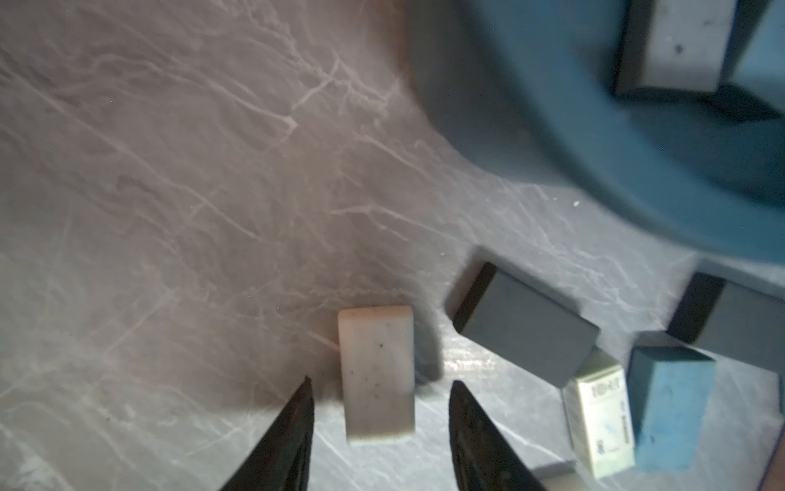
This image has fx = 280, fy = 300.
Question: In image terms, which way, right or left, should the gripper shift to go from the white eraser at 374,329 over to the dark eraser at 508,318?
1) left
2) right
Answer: 2

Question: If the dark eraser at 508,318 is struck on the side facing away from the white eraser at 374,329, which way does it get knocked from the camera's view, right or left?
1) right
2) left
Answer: 2

